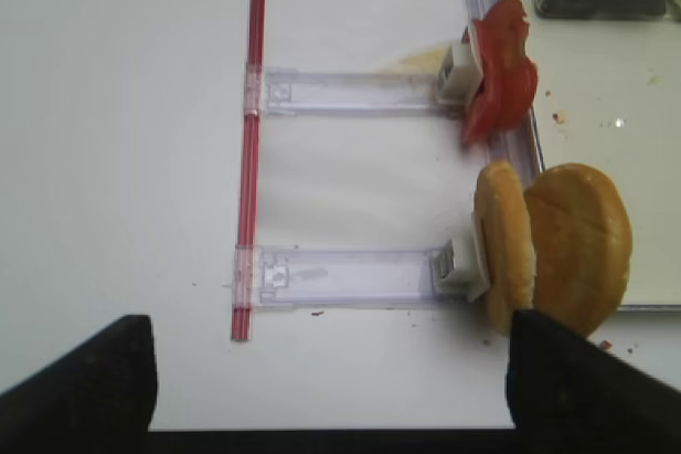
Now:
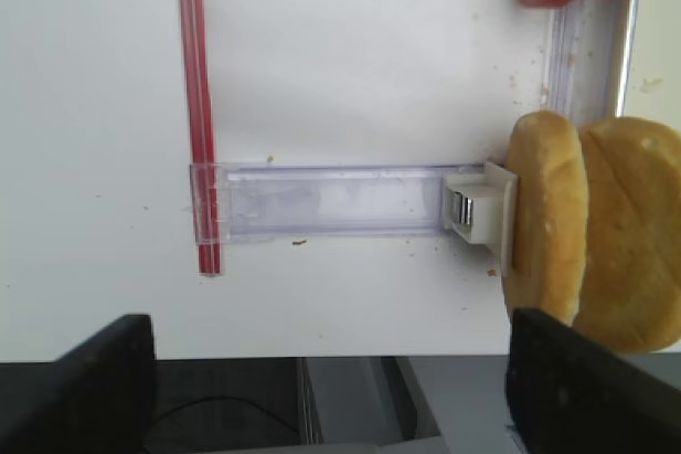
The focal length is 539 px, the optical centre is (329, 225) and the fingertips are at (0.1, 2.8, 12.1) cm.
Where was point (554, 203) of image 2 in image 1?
[503, 197]
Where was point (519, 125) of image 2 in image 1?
[477, 179]
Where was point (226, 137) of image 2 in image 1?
[265, 231]
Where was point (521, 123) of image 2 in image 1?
[478, 176]
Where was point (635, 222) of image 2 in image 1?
[565, 217]
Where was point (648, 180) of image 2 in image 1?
[566, 187]
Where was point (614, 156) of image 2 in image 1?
[542, 191]
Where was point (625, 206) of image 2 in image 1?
[557, 213]
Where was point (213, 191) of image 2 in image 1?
[250, 264]
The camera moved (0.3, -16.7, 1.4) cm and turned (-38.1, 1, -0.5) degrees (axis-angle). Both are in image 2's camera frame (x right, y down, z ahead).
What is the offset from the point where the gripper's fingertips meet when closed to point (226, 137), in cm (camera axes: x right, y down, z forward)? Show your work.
Match in image 1: (265, 231)
Lens distortion: small
Without the rotation = (265, 231) rotated by (38.1, -1, 0.5) degrees = (239, -190)
Parallax in y = -190 - 137 = -327 px
Pixels from centre = -190 - 225 = -415 px
Depth = (focal length × move down - pixels from centre × move ahead) / parallax = (539 × (-16.7) - (-415) × 1.4) / (-327) = (-9001.3 - (-581)) / (-327) = -8420.3 / (-327) = 25.8 cm
Right of the camera = (x - centre x) × depth / focal length = (226 - 329) × 25.8 / 539 = -4.9 cm
Down from the camera = (y - centre y) × depth / focal length = (137 - 225) × 25.8 / 539 = -4.2 cm
From the fingertips = (right, down, depth) - fingertips = (-4.9, -4.2, 25.8) - (0.1, 2.8, 12.1) = (-5.0, -7.0, 13.7) cm
Between the fingers? no
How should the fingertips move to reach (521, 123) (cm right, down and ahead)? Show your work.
Match in image 1: (478, 176)
Lens distortion: small
Without the rotation = (478, 176) rotated by (38.1, -1, 0.5) degrees = (523, -279)
Parallax in y = -279 - 123 = -402 px
Pixels from centre = -279 - 225 = -504 px
Depth = (focal length × move down - pixels from centre × move ahead) / parallax = (539 × (-16.7) - (-504) × 1.4) / (-402) = (-9001.3 - (-705.6)) / (-402) = -8295.7 / (-402) = 20.6 cm
Right of the camera = (x - centre x) × depth / focal length = (521 - 329) × 20.6 / 539 = 7.3 cm
Down from the camera = (y - centre y) × depth / focal length = (123 - 225) × 20.6 / 539 = -3.9 cm
From the fingertips = (right, down, depth) - fingertips = (7.3, -3.9, 20.6) - (0.1, 2.8, 12.1) = (7.2, -6.7, 8.5) cm
Between the fingers? no
